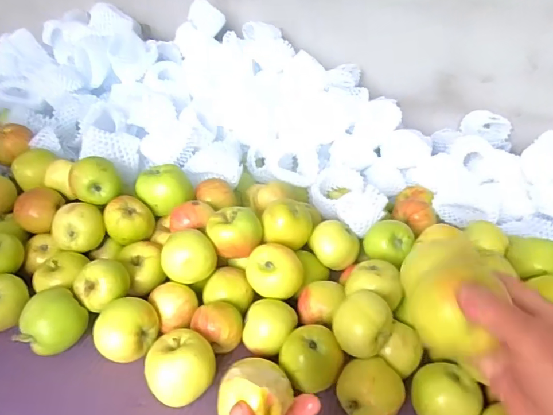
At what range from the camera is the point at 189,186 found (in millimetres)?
619

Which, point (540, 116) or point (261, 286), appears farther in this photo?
point (540, 116)

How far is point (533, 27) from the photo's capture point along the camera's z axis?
2.742 ft

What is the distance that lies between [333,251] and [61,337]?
0.323 m

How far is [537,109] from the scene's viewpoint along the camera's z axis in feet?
2.965

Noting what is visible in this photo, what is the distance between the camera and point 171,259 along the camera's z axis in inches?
20.21

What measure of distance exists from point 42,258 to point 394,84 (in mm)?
726

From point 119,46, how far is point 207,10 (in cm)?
18.6

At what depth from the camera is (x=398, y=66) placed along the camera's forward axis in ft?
3.023

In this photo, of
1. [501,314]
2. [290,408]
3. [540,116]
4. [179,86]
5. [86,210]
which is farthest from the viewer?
[540,116]

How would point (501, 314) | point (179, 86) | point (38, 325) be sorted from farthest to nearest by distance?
1. point (179, 86)
2. point (38, 325)
3. point (501, 314)

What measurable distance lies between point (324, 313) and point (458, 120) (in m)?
0.610

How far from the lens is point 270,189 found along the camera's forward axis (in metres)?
0.641

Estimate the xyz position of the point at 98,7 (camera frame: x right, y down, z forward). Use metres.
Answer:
(-0.353, -0.396, 0.885)

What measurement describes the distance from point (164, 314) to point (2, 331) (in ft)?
0.588

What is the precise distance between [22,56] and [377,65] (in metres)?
0.709

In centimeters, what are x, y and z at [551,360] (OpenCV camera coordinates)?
(15.5, 8.6, 26.5)

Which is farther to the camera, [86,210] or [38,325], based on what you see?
[86,210]

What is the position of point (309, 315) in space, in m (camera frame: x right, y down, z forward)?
(0.037, 0.122, 0.515)

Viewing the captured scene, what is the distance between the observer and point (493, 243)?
0.591 meters

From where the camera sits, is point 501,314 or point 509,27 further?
point 509,27

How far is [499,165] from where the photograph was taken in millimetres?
748

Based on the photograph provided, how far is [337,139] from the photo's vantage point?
30.34 inches
